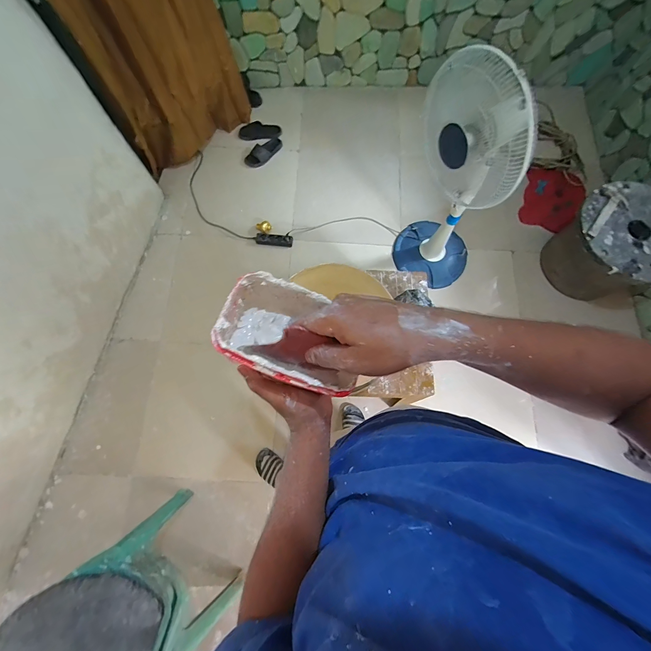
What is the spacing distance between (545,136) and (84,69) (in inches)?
86.84

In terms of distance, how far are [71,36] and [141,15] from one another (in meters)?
0.299

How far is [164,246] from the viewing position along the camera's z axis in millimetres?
1631

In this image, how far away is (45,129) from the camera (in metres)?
1.064

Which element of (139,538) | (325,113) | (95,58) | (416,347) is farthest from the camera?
(325,113)

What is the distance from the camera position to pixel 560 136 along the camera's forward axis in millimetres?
1648

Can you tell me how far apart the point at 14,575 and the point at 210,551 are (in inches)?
31.00

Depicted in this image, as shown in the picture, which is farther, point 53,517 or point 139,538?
point 53,517

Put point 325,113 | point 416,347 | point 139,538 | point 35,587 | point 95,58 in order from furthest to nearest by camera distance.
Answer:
point 325,113
point 35,587
point 95,58
point 139,538
point 416,347

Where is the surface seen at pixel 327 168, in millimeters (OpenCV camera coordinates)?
(11, -906, 1775)

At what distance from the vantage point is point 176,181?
1.746m

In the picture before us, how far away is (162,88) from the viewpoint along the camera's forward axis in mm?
1362

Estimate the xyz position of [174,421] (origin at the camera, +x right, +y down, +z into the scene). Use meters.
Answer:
(-0.714, 0.455, 1.450)

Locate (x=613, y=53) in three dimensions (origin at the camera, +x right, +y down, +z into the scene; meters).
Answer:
(1.350, -1.278, 1.438)

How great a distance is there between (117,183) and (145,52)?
52.9 centimetres

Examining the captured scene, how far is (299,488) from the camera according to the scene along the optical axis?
1.149ft

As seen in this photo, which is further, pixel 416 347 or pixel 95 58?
pixel 95 58

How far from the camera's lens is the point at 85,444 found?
1418mm

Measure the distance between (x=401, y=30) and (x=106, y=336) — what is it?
83.87 inches

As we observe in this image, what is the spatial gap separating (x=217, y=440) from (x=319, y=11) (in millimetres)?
2120

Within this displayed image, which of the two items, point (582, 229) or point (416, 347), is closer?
point (416, 347)

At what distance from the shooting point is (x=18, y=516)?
1.240 metres

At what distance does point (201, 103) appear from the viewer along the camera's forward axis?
150.7 cm
